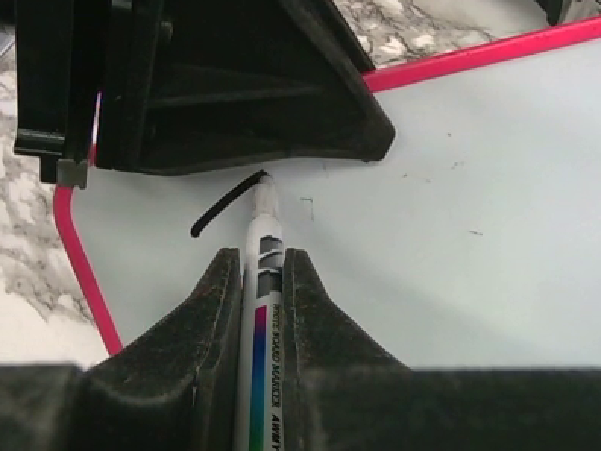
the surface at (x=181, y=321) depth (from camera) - 9.9 centimetres.
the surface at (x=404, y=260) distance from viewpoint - 19.7 centimetres.
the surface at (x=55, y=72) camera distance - 11.6 centimetres.
